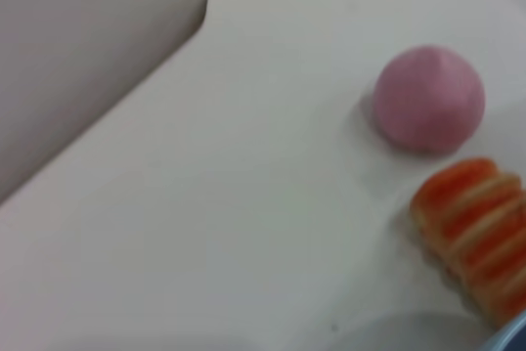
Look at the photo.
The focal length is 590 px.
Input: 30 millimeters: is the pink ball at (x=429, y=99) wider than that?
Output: yes
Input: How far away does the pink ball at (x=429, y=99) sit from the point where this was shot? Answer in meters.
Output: 0.337
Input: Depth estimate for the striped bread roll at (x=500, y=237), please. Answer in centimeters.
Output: 29.4
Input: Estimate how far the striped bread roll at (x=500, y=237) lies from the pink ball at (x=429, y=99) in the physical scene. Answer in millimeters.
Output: 90
